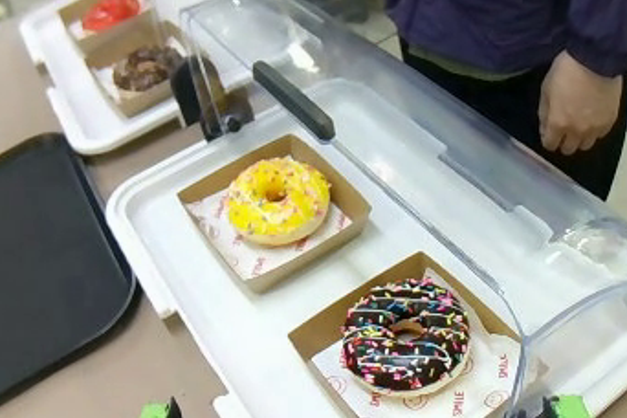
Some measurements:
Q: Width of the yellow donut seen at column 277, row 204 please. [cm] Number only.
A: 9.2
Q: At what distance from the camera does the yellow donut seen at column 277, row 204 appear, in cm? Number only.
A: 57.6
